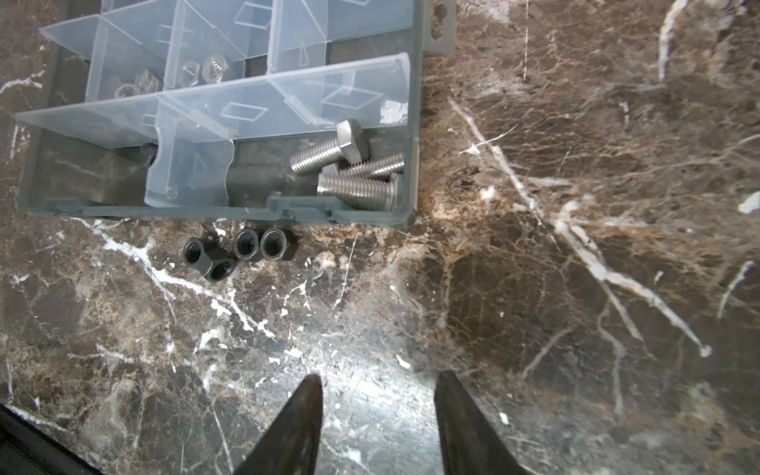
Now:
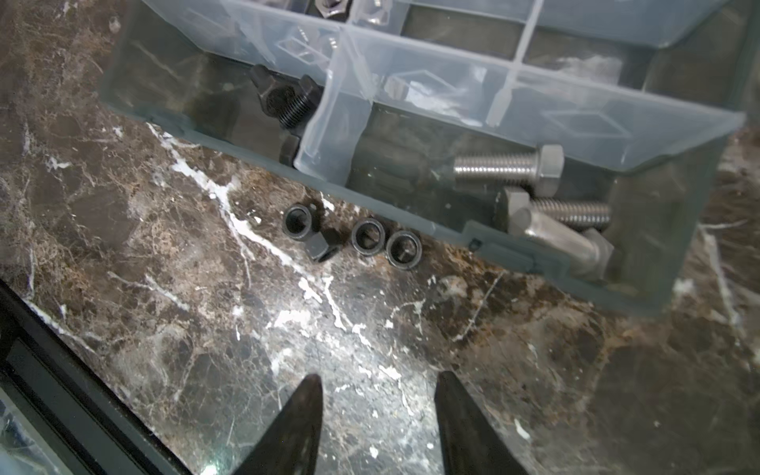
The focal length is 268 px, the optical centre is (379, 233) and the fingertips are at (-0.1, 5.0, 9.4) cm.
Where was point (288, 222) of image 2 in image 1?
[188, 256]
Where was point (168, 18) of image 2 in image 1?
[68, 133]
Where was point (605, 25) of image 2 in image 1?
[373, 23]
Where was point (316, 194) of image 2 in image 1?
[210, 227]
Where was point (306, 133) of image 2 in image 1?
[148, 176]
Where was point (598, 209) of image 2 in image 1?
[394, 157]
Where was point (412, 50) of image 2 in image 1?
[209, 92]
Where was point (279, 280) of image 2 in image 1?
[196, 308]
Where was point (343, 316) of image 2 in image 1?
[249, 319]
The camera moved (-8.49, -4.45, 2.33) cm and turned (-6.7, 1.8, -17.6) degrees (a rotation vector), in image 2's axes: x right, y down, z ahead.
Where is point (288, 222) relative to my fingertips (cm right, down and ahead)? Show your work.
Same point in image 1: (188, 256)
Lens distortion: small
Without the rotation = (188, 256) rotated by (6.7, -1.8, 17.6) degrees = (180, 163)
Parallax in x = 180 - 288 = -108 px
Pixels from centre = 180 - 379 = -199 px
Depth = (focal length * move right - pixels from centre * move ahead) / parallax = (268 * (-8.49) - (-199) * 2.33) / (-108) = (-2275.32 - (-463.67)) / (-108) = -1811.65 / (-108) = 16.8 cm
Right of the camera = (x - centre x) * depth / focal length = (288 - 379) * 16.8 / 268 = -5.7 cm
Down from the camera = (y - centre y) * depth / focal length = (222 - 233) * 16.8 / 268 = -0.7 cm
From the fingertips = (right, down, depth) - fingertips = (-5.7, -0.7, 16.8) - (-0.1, 5.0, 9.4) = (-5.6, -5.7, 7.4) cm
Between the fingers? no
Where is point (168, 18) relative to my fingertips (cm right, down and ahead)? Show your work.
Same point in image 1: (68, 133)
Lens distortion: small
Without the rotation = (68, 133) rotated by (6.7, -1.8, 17.6) degrees = (78, -13)
Parallax in x = 78 - 168 = -90 px
Pixels from centre = 78 - 379 = -301 px
Depth = (focal length * move right - pixels from centre * move ahead) / parallax = (268 * (-8.49) - (-301) * 2.33) / (-90) = (-2275.32 - (-701.33)) / (-90) = -1573.99 / (-90) = 17.5 cm
Right of the camera: about -13.9 cm
Down from the camera: about -13.2 cm
From the fingertips = (right, down, depth) - fingertips = (-13.9, -13.2, 17.5) - (-0.1, 5.0, 9.4) = (-13.8, -18.2, 8.1) cm
Between the fingers? no
